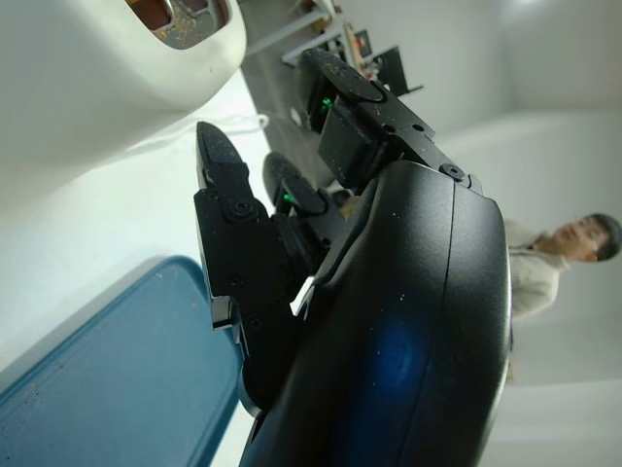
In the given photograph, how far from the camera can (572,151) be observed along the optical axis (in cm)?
263.4

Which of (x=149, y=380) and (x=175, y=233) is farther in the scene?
(x=175, y=233)

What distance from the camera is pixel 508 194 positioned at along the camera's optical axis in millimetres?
2887

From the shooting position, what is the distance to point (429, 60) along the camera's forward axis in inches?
115.20

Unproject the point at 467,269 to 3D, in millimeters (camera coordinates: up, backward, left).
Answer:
(-9, -62, -35)

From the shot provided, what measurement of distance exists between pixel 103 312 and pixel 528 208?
355.6 centimetres

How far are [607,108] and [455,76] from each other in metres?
1.329

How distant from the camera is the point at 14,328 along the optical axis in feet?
0.518

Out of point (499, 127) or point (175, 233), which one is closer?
point (175, 233)

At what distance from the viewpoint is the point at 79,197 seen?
21.1 cm

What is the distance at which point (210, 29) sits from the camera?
120mm

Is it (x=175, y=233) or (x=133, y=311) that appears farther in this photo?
(x=175, y=233)

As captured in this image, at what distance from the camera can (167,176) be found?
0.971 ft

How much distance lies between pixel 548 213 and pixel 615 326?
1.358m

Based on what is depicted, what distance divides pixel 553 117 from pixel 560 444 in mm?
2975

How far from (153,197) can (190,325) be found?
122mm

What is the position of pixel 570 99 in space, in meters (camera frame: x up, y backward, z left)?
(1.203, -2.660, -2.519)

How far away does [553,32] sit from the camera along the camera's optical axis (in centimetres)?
250.3

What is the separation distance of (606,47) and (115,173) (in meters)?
3.669

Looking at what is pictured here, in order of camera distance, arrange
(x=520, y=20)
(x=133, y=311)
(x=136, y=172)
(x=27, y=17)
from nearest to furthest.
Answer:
1. (x=27, y=17)
2. (x=133, y=311)
3. (x=136, y=172)
4. (x=520, y=20)

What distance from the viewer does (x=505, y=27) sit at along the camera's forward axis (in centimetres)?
275.7

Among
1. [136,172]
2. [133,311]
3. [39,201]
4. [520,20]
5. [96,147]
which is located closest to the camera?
[96,147]

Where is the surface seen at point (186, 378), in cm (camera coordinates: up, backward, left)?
(-12.6, -24.4, 9.6)
